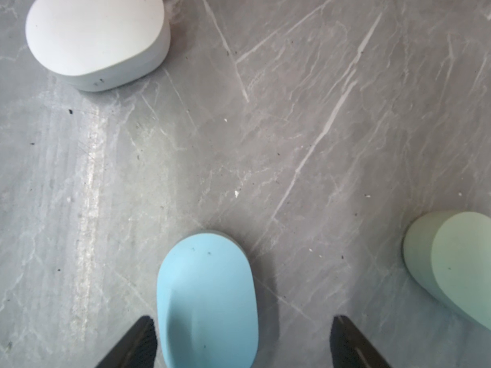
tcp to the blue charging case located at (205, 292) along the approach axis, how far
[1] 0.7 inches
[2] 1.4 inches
[1]
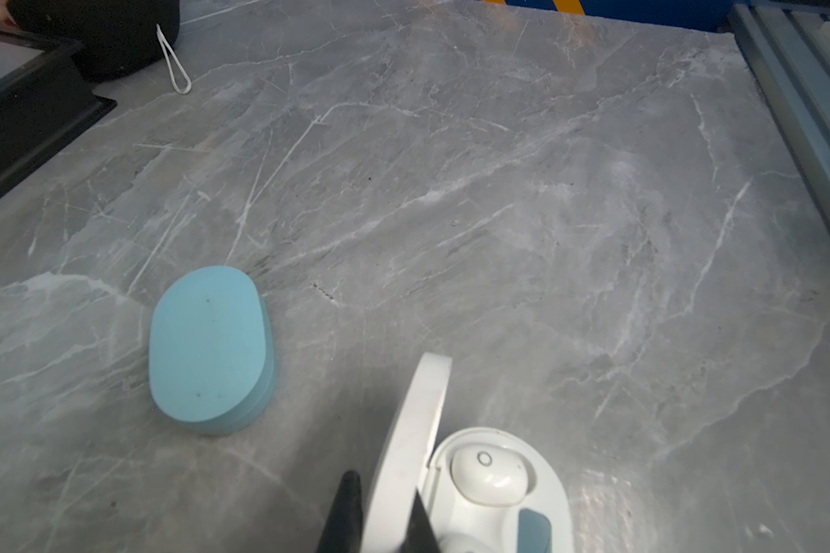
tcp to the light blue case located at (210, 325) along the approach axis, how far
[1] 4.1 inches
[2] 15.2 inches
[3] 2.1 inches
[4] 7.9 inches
[3]
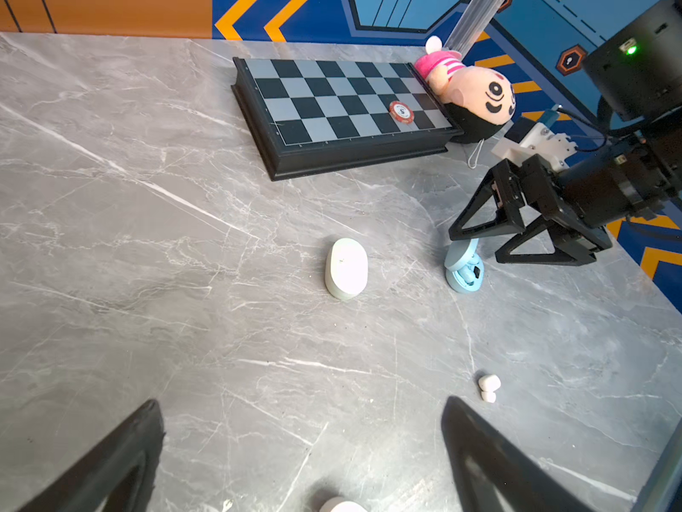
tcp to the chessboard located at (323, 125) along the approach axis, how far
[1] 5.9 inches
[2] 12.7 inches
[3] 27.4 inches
[2]
